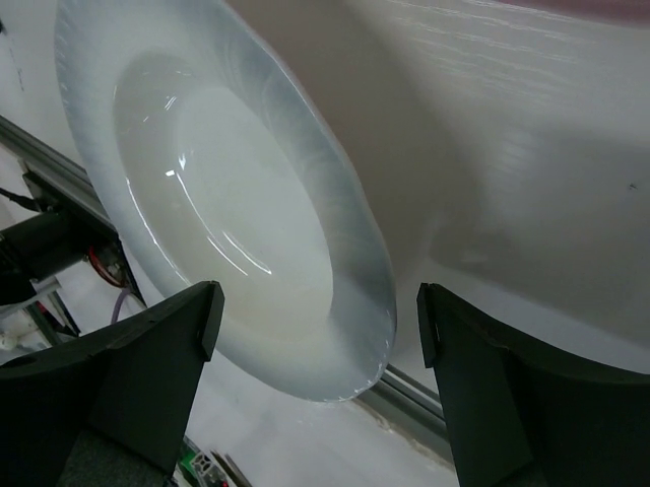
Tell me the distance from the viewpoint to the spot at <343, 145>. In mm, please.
Maybe 157mm.
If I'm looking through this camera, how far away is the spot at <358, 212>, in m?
About 0.117m.
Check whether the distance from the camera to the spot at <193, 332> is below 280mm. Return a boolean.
true
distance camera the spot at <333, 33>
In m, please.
The depth is 0.134m.
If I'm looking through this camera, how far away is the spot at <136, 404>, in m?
It's roughly 0.091m from the lens.
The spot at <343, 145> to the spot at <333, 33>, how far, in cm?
Roughly 4.0cm.
